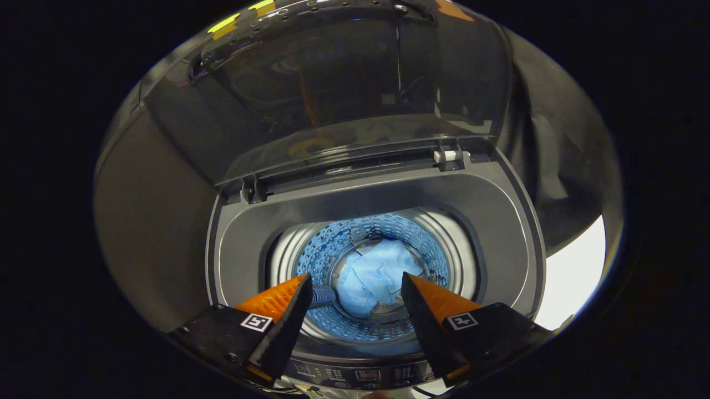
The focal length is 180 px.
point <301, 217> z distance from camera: 9.6 inches
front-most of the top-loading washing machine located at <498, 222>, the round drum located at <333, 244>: The top-loading washing machine
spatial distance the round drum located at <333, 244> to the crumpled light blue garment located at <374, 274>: 3.3 inches
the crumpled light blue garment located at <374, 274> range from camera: 10.0 inches
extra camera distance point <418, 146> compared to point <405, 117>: 1.3 inches
